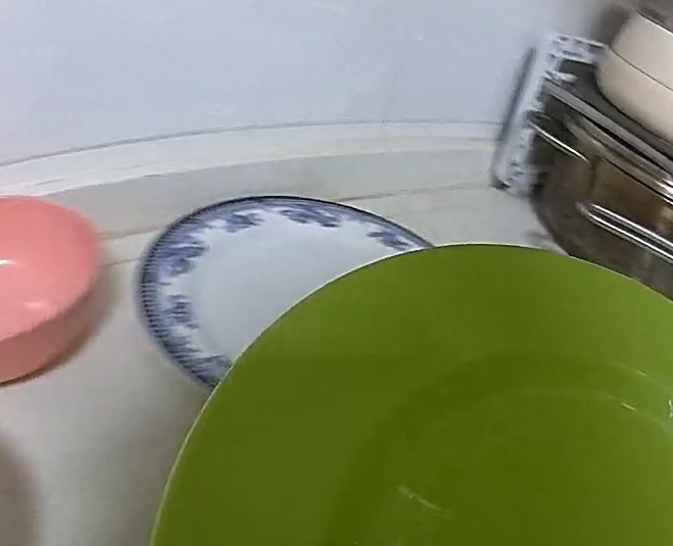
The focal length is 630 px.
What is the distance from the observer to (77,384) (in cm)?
29.5

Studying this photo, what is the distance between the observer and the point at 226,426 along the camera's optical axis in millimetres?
119

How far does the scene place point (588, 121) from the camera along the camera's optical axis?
0.482 m

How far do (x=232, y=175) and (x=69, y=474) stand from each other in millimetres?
244

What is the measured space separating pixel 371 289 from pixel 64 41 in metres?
0.272

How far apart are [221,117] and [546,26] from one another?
31.8 cm

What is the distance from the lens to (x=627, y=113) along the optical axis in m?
0.465

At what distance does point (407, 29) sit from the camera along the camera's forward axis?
0.455 meters

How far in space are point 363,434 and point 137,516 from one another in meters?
0.156

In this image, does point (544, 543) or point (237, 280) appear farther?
point (237, 280)

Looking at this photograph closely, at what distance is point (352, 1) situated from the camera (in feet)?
1.362

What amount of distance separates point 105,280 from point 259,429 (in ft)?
0.904

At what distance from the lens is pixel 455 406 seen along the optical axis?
154mm

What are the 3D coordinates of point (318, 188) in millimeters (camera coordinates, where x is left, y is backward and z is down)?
(13, -481, -66)

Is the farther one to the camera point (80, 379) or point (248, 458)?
point (80, 379)

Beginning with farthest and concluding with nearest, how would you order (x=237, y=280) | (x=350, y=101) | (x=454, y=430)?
(x=350, y=101), (x=237, y=280), (x=454, y=430)

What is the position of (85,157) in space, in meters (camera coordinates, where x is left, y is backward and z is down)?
(0.155, -0.373, -0.079)

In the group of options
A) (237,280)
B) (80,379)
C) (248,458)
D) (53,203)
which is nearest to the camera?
(248,458)

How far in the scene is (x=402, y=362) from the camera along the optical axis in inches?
5.96

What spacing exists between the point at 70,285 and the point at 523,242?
36.8 centimetres

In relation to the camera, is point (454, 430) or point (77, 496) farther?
point (77, 496)

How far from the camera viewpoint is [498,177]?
0.583m

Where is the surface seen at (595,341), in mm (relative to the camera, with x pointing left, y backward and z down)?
(-78, -177, 17)
